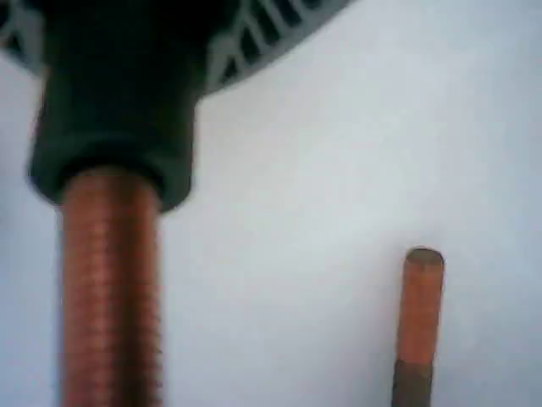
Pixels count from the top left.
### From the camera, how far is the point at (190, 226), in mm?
It's 216 mm away.

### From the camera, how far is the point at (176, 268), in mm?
It's 205 mm away.

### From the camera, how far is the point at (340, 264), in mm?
It's 207 mm away.

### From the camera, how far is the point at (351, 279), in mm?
It's 204 mm away.

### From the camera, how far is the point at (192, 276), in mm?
It's 204 mm away.

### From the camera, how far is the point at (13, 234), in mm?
It's 214 mm away.

